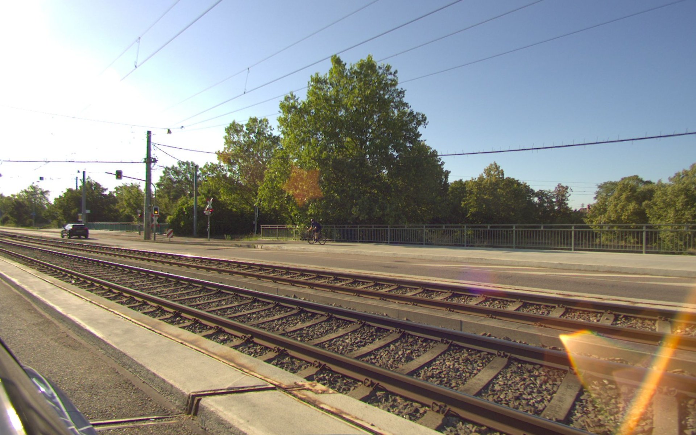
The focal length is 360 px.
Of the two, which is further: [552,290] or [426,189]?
[426,189]

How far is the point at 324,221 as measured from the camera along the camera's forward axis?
27.1 metres

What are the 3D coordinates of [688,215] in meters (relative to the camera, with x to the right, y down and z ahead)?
(28.30, -0.07, 29.58)

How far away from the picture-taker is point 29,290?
26.4 ft

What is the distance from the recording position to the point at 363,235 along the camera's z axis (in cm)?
2947

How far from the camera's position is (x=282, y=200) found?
29799mm

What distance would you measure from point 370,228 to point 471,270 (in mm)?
12405

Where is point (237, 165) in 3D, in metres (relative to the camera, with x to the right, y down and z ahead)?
(-13.10, -6.14, 44.94)

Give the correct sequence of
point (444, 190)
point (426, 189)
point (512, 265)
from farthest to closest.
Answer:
point (444, 190)
point (426, 189)
point (512, 265)

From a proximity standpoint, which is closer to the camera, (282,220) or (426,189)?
(426,189)

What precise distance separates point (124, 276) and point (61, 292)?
3766mm

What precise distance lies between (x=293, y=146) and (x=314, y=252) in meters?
8.79

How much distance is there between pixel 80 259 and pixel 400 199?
18552 mm

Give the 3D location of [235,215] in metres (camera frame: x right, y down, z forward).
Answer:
(-13.44, -0.07, 45.29)

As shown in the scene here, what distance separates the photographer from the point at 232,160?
142ft

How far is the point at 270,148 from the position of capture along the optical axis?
147ft

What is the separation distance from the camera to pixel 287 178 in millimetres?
26737

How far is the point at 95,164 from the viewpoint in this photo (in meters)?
34.8

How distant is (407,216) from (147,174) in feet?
85.0

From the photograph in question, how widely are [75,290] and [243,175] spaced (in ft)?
119

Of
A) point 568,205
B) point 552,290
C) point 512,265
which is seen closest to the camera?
point 552,290

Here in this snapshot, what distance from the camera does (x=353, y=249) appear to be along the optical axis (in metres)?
21.8

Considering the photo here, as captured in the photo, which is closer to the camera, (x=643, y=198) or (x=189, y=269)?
(x=189, y=269)
